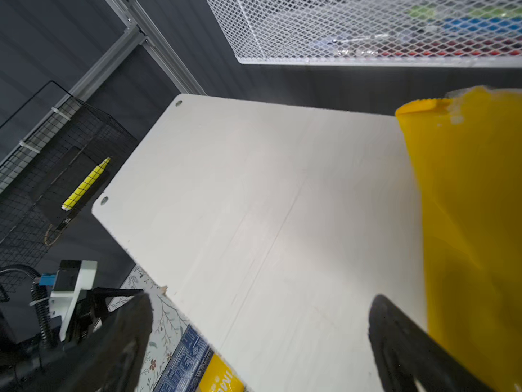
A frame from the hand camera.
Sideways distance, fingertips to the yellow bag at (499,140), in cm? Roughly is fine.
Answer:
11 centimeters right
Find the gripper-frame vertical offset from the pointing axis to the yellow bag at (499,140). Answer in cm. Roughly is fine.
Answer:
5 centimeters up
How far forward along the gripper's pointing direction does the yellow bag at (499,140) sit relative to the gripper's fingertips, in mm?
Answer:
around 41 millimeters
